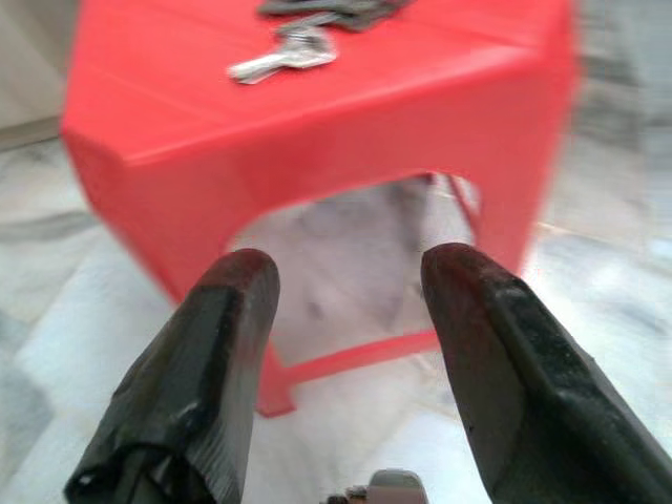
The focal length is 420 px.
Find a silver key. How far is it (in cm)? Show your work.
Location: (307, 47)
Endpoints: (228, 69), (330, 40)
Size in pixels = √((330 − 228)² + (69 − 40)²) = 106 px
Physical size ≈ 4.8 cm
Depth = focal length × physical size / size in pixels = 420 × 4.8 / 106 = 19.0 cm
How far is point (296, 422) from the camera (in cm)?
54.5
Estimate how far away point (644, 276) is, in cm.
59.7
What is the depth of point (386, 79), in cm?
17.9
